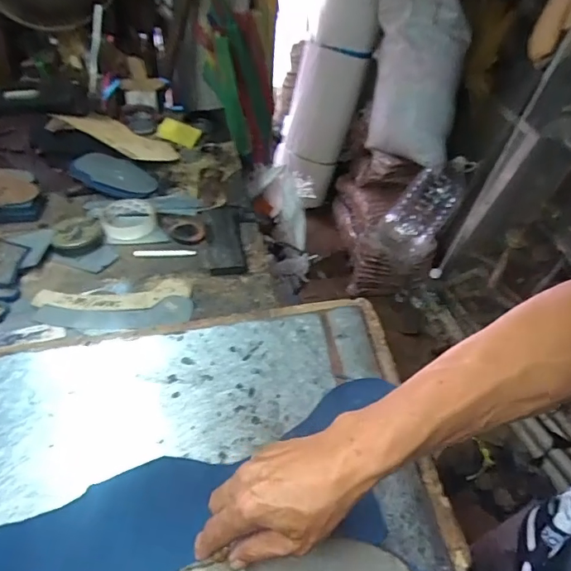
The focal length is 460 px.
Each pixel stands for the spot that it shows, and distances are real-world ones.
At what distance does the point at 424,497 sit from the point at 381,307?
1.51 m

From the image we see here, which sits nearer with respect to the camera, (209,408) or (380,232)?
(209,408)

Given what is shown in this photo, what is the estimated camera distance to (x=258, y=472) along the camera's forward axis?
13.52 inches

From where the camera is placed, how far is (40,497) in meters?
0.43

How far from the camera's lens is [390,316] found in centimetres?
191.3

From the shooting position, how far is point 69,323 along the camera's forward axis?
60.6cm

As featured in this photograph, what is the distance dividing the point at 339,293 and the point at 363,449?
161.9 cm

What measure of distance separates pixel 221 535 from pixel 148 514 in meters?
0.11

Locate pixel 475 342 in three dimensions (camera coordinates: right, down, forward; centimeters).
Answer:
(14.6, 4.4, 35.6)

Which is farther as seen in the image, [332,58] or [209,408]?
[332,58]

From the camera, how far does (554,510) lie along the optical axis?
49.4cm

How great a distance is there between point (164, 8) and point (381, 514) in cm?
157.5

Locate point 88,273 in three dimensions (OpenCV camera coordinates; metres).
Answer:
(-0.287, -0.018, 0.676)

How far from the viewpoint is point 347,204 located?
219.2 centimetres

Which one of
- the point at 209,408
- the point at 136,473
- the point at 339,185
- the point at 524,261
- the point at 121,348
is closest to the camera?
the point at 136,473

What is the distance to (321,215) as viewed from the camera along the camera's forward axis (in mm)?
2293

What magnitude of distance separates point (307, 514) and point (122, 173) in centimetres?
74.5

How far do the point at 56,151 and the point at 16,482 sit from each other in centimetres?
65.7

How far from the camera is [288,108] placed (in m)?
2.66

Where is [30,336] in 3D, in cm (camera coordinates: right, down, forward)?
(-32.3, 6.4, 58.5)

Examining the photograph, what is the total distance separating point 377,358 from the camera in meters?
0.54

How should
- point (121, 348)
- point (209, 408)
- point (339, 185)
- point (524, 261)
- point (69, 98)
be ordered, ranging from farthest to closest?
point (339, 185) > point (524, 261) > point (69, 98) > point (121, 348) > point (209, 408)

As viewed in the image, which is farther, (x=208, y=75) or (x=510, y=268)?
(x=510, y=268)
